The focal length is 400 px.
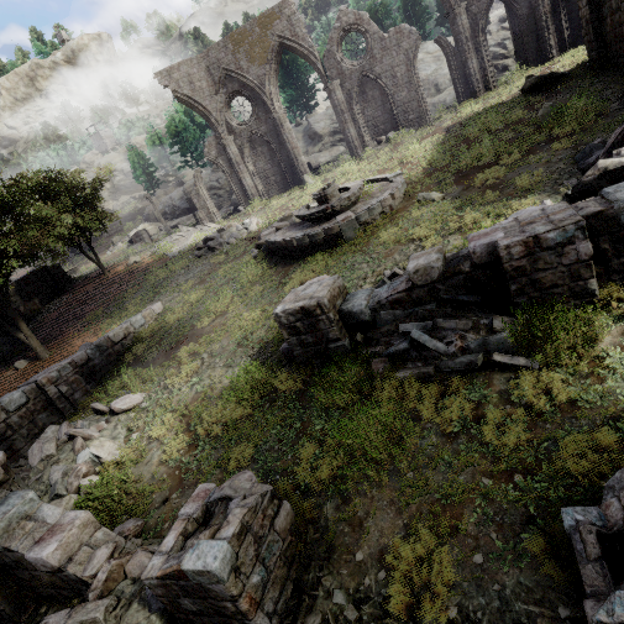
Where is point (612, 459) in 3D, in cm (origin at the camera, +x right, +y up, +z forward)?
(358, -175, 451)

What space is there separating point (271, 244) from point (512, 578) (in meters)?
13.4

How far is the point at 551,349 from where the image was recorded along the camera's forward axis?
5.81 meters

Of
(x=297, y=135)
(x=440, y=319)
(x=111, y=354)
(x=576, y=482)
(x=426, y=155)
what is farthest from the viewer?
(x=297, y=135)

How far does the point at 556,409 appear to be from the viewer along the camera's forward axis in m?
5.35

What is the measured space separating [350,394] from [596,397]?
384 centimetres

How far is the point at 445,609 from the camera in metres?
4.08

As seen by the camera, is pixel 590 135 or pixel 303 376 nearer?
pixel 303 376

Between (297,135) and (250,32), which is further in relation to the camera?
(297,135)

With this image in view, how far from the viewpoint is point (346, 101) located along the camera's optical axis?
24.9 metres

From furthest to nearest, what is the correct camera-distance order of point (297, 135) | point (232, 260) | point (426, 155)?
1. point (297, 135)
2. point (232, 260)
3. point (426, 155)

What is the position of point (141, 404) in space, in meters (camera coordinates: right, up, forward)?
(-4.81, -2.63, 11.48)

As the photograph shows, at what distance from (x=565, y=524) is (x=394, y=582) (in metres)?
2.02

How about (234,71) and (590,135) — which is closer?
(590,135)

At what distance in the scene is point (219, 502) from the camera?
17.6 ft

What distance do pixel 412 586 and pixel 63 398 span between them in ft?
41.2

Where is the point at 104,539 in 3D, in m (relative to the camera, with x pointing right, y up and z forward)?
(-3.40, -3.74, 6.67)

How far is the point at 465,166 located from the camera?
567 inches

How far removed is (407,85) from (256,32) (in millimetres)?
9671

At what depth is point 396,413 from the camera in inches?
264

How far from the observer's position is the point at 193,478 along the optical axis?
305 inches

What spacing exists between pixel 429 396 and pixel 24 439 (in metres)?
12.1

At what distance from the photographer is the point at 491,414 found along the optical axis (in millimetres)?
5621
